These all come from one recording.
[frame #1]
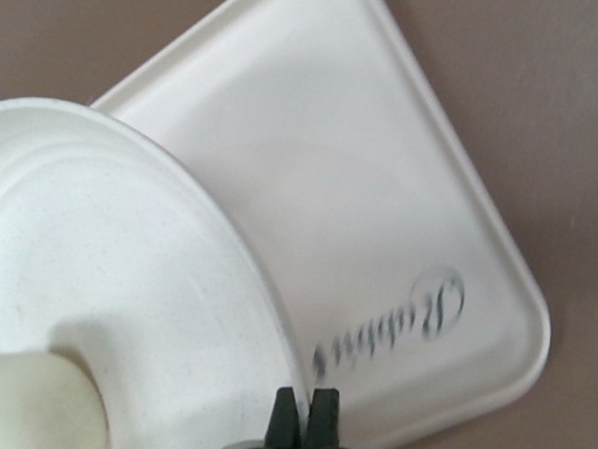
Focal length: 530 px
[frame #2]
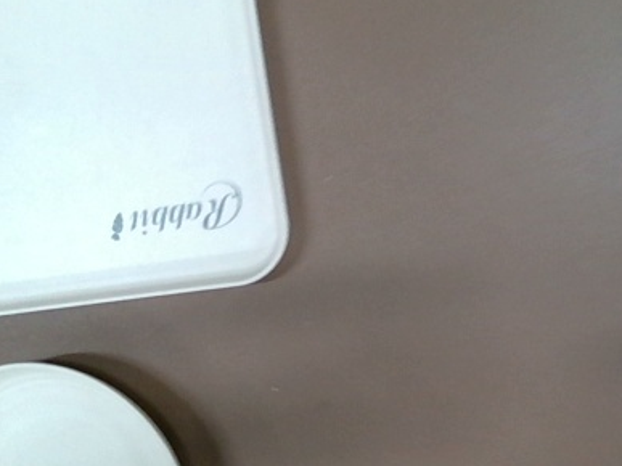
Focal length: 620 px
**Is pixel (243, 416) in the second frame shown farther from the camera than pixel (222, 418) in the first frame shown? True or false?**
True

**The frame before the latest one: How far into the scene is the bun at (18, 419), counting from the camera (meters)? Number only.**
0.178

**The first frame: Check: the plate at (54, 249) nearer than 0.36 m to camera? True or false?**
True

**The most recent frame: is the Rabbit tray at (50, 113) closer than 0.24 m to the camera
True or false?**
False

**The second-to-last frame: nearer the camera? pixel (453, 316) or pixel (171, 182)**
pixel (171, 182)

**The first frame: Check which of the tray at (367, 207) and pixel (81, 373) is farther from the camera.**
tray at (367, 207)

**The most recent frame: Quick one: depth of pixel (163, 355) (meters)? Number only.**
0.403

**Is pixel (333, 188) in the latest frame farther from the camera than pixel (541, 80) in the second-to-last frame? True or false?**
True

